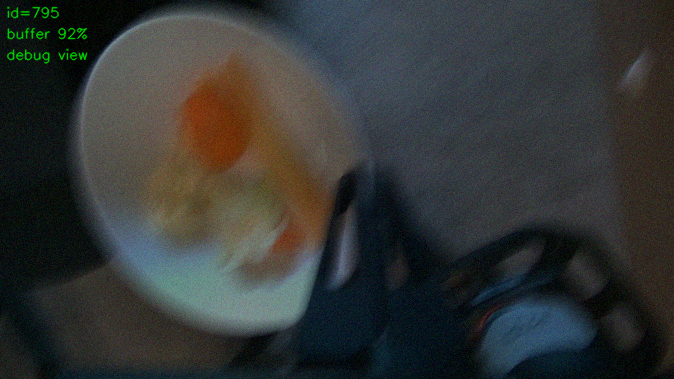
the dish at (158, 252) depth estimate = 15.5 cm.
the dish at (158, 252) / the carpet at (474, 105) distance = 68.8 cm.
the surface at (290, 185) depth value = 15.3 cm.
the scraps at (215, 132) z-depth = 15.1 cm.
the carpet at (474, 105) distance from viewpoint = 70.1 cm.
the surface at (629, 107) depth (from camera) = 65.6 cm.
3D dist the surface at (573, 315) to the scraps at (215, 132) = 25.5 cm.
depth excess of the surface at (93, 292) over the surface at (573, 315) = 80.4 cm.
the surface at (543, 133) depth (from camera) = 69.7 cm.
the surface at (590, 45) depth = 63.7 cm.
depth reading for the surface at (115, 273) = 99.6 cm.
